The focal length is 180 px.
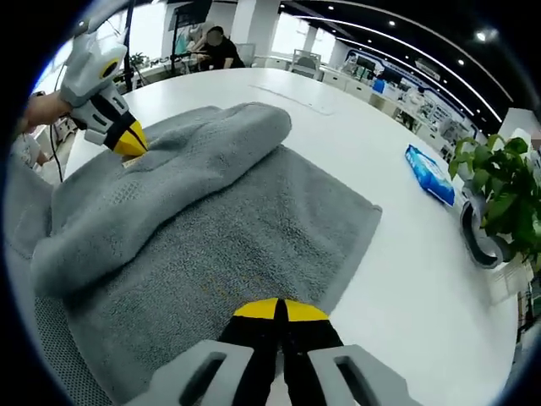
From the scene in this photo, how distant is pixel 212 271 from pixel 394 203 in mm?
247

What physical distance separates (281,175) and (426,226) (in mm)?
240

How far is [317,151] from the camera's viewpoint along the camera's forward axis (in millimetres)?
254

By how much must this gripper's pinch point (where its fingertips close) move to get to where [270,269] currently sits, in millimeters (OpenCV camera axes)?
(-16, -13, 3)

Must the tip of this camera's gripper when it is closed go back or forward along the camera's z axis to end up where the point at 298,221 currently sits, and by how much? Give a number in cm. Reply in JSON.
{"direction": "forward", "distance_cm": 3.7}

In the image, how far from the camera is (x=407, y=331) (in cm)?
10.8

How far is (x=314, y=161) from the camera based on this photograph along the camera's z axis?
235 millimetres

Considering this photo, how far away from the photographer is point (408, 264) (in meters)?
0.158

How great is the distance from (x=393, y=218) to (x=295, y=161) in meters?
0.150

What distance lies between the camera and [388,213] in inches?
7.98

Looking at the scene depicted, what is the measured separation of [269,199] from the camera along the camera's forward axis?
0.174 meters

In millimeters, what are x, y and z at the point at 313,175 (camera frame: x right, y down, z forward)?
(44, -47, 212)

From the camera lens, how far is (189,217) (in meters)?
0.143

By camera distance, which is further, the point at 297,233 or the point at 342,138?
the point at 342,138

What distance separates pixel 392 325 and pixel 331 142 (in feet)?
0.942

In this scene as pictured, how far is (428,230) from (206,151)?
32.2 cm

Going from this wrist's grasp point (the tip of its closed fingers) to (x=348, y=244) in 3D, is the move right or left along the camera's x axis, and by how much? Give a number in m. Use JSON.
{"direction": "right", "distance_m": 0.057}

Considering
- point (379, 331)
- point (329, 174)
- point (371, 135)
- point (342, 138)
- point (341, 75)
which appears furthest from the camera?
point (341, 75)

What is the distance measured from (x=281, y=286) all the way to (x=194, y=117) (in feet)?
1.004

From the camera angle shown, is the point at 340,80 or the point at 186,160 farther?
the point at 340,80

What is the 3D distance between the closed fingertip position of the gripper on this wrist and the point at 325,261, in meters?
0.036

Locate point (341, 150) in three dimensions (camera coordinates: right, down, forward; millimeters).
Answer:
(110, -108, 276)

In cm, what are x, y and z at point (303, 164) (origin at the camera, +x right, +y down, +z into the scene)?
(3.3, -6.4, 22.1)

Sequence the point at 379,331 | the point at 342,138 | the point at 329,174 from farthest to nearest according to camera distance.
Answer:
the point at 342,138 > the point at 329,174 > the point at 379,331

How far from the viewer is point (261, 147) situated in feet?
0.631

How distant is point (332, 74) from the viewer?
1833 millimetres

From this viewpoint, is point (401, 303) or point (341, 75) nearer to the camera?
point (401, 303)
